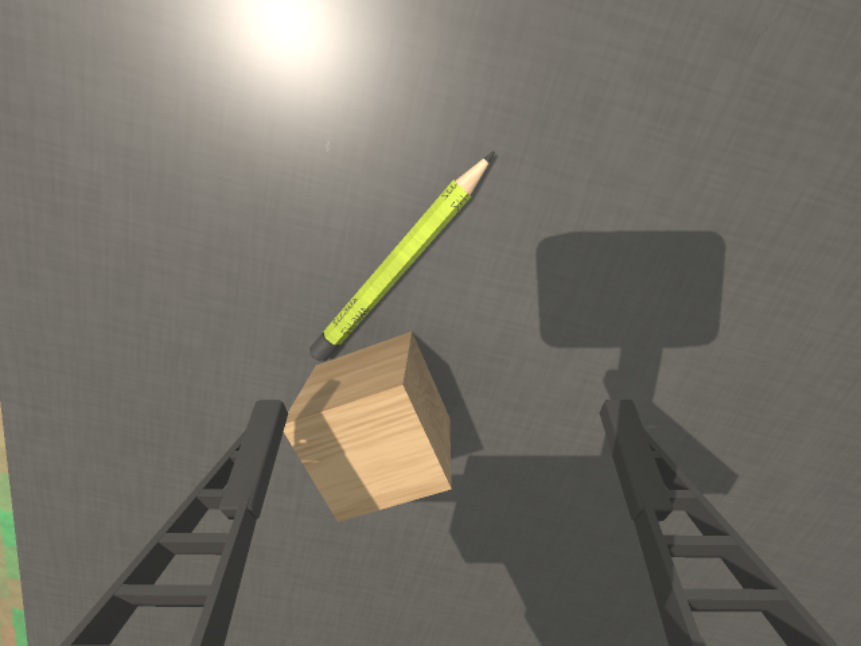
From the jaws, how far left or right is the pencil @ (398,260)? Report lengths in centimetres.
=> Left by 1.7 centimetres
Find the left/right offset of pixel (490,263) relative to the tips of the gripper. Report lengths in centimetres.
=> Right by 2.0 centimetres
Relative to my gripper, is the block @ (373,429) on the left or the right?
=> Left
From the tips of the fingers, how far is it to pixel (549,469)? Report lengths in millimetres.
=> About 106 millimetres
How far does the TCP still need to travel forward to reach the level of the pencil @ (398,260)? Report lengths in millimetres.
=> About 59 millimetres
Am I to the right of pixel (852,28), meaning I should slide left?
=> No
